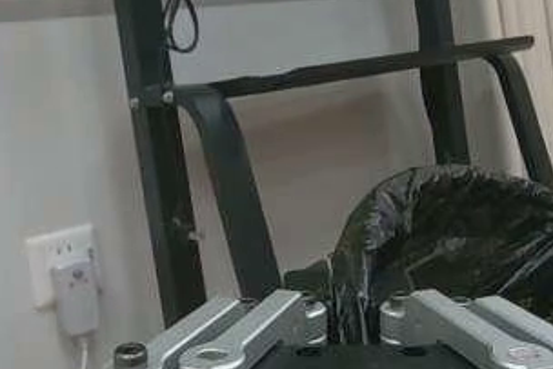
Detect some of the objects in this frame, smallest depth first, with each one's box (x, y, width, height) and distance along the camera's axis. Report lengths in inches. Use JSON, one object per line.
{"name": "white power adapter", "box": [51, 253, 49, 85], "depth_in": 33.2}
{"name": "white wall outlet", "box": [24, 225, 74, 86], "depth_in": 33.5}

